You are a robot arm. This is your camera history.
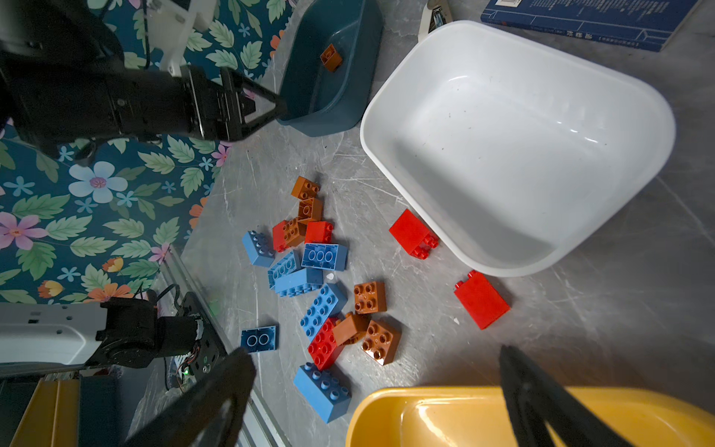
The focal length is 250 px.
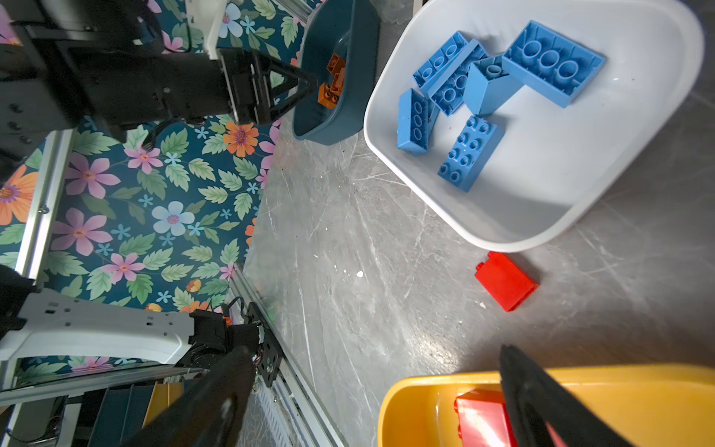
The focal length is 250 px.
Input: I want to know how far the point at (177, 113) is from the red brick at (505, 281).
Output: 0.328 m
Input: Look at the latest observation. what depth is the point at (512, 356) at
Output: 0.085 m
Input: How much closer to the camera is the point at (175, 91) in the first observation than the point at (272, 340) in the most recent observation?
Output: 0.255 m
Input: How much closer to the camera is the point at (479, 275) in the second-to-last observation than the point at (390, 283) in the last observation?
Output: 0.083 m
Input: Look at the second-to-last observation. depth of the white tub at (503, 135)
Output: 0.269 m
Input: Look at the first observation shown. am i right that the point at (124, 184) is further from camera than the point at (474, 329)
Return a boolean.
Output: True
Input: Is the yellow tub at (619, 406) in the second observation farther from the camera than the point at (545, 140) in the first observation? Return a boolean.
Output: False
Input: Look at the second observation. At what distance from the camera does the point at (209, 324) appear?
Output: 0.456 m
